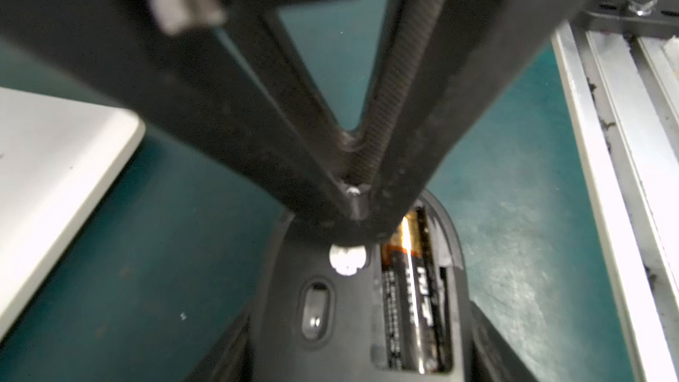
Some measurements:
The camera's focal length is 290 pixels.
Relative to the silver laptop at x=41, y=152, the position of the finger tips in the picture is lower.
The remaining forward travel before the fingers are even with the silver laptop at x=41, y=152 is 4.9 centimetres.
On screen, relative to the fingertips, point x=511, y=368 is lower.
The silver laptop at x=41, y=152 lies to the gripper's left.
